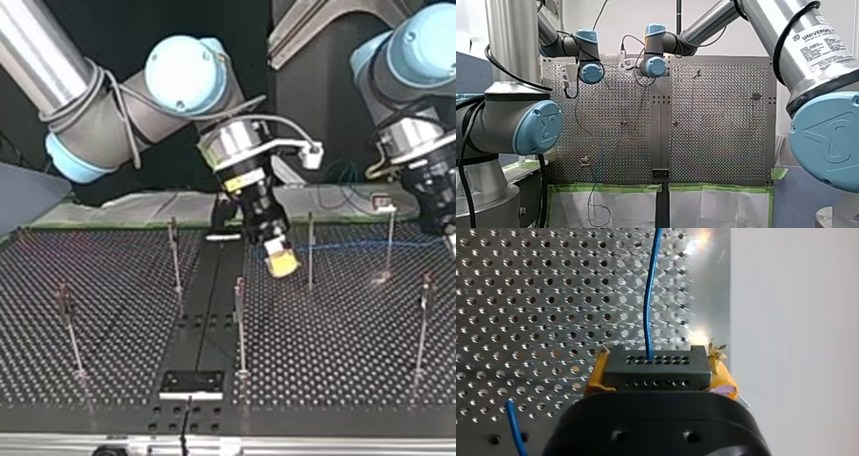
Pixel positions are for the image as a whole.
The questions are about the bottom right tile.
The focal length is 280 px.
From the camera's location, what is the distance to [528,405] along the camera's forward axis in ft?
1.071

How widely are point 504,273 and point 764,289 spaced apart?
308 millimetres

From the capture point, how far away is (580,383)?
33.3cm

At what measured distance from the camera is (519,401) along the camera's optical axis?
0.324m

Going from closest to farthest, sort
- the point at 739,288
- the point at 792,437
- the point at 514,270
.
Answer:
the point at 514,270, the point at 739,288, the point at 792,437

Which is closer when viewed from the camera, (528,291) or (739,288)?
(528,291)

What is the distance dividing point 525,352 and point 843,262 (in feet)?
1.368

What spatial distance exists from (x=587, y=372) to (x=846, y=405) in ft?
1.205

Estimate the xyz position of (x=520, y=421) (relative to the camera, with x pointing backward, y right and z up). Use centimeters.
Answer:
(-32.7, -15.6, -8.8)

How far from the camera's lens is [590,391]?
0.115 meters

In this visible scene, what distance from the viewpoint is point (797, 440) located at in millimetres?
407

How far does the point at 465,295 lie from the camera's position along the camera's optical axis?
0.303 meters

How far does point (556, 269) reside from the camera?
0.315m

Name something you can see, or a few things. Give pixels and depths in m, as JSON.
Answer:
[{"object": "black connector", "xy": [654, 371], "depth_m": 0.115}]

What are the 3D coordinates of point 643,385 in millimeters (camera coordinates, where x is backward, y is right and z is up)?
(-117, -5, -16)

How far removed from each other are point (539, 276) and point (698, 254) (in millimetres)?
182

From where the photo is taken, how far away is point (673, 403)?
85 mm

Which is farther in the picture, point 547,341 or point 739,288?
point 739,288
